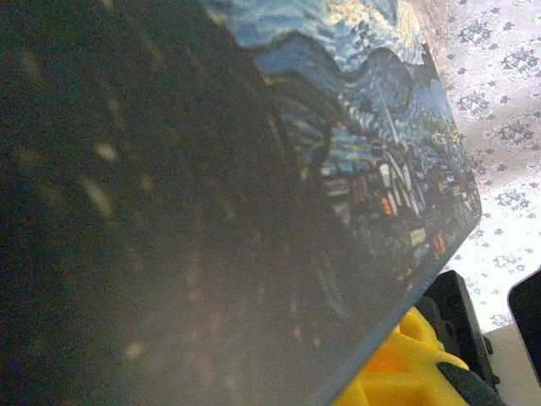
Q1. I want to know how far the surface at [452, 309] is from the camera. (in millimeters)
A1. ~150 millimetres

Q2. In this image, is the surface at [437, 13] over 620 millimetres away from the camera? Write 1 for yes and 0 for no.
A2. 0

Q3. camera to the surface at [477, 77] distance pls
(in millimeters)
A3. ~578 millimetres

